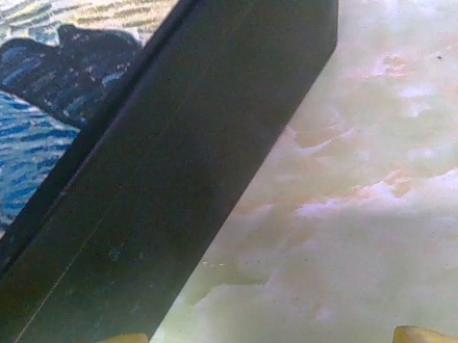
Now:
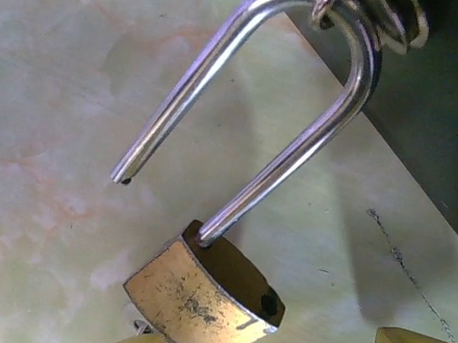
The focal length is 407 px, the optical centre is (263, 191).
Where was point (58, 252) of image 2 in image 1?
out of view
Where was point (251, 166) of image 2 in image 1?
out of view
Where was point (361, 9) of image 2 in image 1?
out of view
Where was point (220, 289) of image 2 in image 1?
out of view
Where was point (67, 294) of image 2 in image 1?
out of view
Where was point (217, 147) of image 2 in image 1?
out of view
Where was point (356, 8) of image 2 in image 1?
out of view
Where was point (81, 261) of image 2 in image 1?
out of view
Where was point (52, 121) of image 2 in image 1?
out of view
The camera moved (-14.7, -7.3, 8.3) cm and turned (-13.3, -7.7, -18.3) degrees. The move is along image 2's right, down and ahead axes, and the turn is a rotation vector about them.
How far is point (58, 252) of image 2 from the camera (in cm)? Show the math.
Match in image 1: out of view, so can't triangulate
Estimated depth ≈ 12.2 cm
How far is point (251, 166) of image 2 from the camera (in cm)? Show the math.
Match in image 1: out of view, so can't triangulate
Estimated depth ≈ 11.3 cm
